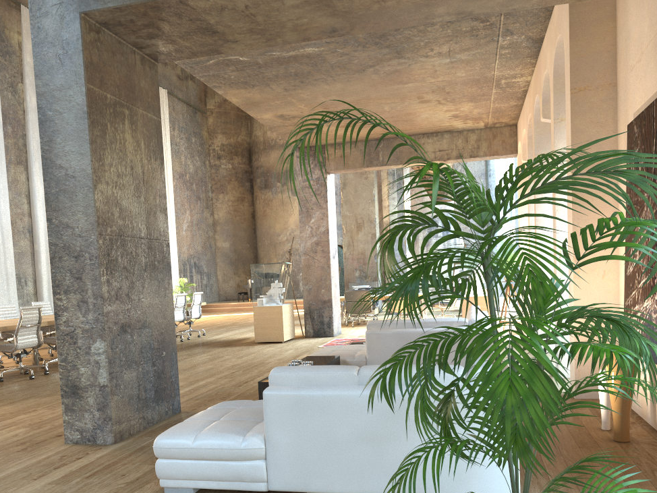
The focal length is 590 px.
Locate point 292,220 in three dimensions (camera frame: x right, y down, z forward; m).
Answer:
(-1.58, -1.09, 26.27)

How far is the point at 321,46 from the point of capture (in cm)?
710

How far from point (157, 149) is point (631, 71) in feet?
13.3

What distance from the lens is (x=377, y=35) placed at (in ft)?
22.6

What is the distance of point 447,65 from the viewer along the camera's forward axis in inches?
313

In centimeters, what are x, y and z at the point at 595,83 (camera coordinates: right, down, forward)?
(234, -141, 542)

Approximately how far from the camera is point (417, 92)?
356 inches

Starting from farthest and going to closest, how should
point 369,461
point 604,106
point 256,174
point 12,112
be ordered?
point 256,174
point 12,112
point 604,106
point 369,461

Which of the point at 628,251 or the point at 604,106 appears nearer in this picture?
the point at 628,251

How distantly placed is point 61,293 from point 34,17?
2082 millimetres

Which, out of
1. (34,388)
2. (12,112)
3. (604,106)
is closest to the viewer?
(604,106)

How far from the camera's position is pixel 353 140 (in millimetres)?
11911

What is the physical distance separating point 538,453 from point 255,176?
25.0m

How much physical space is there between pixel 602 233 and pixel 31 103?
17.2 meters

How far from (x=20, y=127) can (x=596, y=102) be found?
49.2 feet

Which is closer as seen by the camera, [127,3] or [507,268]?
[507,268]

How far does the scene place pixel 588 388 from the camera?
530 cm

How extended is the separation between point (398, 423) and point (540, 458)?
1.25 metres

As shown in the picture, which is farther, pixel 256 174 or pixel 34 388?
pixel 256 174

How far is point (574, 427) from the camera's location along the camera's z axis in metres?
4.35

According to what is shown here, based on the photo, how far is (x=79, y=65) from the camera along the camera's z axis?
4.63m

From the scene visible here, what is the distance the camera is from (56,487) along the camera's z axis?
11.6 feet

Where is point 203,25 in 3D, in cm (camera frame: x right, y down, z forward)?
(-99, -173, 497)
